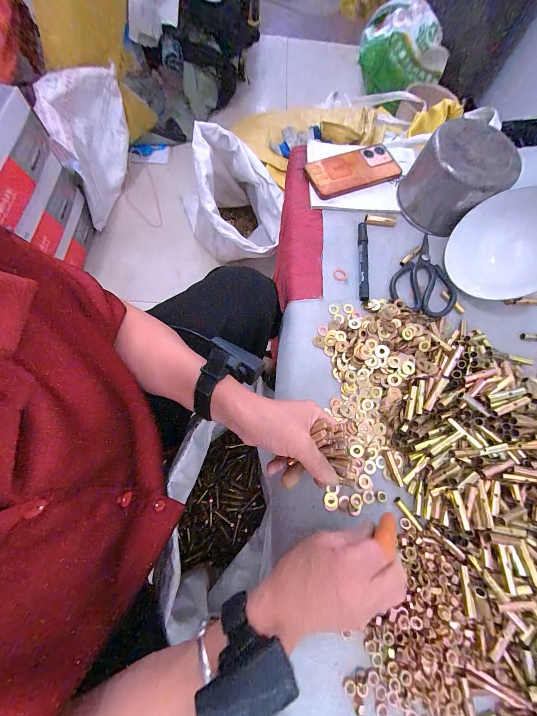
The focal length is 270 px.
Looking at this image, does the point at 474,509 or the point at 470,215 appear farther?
the point at 470,215

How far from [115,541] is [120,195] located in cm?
101.3

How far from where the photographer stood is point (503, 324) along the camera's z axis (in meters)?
0.404

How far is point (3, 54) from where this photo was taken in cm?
65.2

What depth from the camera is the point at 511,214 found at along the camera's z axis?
1.205 feet

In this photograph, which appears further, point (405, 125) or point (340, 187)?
point (405, 125)

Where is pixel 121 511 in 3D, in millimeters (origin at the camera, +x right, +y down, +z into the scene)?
(-137, 143, 254)

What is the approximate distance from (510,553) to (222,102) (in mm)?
1352

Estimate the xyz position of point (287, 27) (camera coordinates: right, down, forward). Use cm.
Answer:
(7.2, -126.9, 105.1)

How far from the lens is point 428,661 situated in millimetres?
269

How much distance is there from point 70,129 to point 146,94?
344mm

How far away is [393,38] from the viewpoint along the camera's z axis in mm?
850

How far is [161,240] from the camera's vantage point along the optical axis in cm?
88.0

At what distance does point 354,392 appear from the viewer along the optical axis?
36.4 centimetres

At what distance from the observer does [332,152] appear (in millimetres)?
465

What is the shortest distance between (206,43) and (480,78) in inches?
37.68

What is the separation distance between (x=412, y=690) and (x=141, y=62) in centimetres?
145.4

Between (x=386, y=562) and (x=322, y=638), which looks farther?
(x=322, y=638)

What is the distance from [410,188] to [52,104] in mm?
878

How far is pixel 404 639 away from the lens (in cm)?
28.2

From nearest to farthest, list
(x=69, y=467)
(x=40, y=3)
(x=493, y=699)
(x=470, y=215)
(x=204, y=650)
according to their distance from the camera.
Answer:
(x=69, y=467), (x=204, y=650), (x=493, y=699), (x=470, y=215), (x=40, y=3)

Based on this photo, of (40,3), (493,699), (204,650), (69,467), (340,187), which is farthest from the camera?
(40,3)

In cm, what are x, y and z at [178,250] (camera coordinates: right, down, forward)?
(-28.4, -33.9, 86.4)
